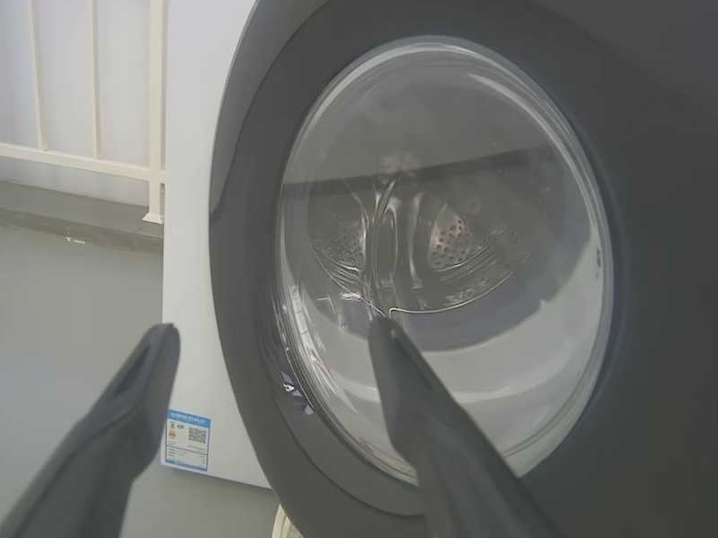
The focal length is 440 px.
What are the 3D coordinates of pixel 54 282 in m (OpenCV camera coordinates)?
(-0.820, 0.036, 1.084)

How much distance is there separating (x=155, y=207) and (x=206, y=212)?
1103 mm

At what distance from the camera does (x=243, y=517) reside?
0.617 meters

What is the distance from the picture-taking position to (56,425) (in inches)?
26.80

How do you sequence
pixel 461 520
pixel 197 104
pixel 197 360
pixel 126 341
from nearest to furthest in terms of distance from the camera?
pixel 461 520, pixel 197 104, pixel 197 360, pixel 126 341

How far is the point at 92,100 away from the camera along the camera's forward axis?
1297 mm

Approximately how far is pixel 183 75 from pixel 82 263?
40.33 inches

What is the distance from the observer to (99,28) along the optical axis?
48.43 inches

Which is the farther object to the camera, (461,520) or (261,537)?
(261,537)

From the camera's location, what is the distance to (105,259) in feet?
4.159

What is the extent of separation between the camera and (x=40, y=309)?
0.967m

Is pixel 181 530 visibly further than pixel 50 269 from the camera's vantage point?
No

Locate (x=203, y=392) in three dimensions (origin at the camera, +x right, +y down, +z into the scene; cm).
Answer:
(-21.2, 17.1, 57.9)

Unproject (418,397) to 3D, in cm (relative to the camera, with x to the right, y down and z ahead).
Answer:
(1.0, 2.3, 8.0)

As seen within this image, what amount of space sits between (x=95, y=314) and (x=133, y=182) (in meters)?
0.656

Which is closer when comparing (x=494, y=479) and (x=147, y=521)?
(x=494, y=479)

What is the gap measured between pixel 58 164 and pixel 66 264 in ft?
1.653

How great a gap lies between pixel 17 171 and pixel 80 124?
380 mm

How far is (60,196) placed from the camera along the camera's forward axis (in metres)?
1.465

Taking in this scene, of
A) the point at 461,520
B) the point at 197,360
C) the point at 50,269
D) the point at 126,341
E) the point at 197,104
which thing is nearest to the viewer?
the point at 461,520

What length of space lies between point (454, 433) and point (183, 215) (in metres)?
0.472

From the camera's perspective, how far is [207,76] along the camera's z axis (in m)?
0.430

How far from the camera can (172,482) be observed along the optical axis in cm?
63.9
